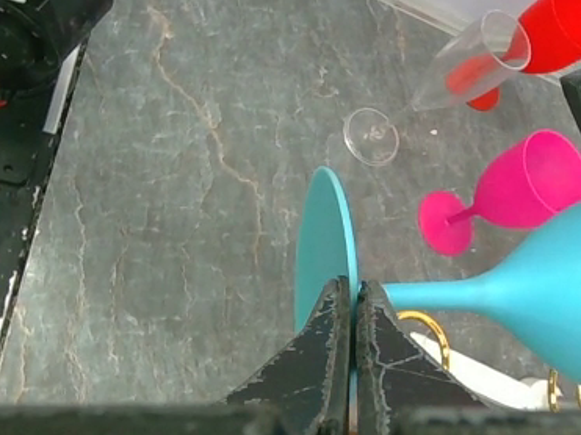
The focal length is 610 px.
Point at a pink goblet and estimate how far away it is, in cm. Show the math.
Location: (523, 186)
Opposite edges: (487, 169), (520, 227)
Size in the image = √((520 − 487)² + (227 − 169)²) = 67 px
Actual size ≈ 6.3 cm
Depth = focal length × actual size ÷ size in the image = 610 × 6.3 ÷ 67 = 57.4 cm
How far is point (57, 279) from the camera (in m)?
0.469
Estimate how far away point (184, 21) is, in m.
0.584
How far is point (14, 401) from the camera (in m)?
0.433
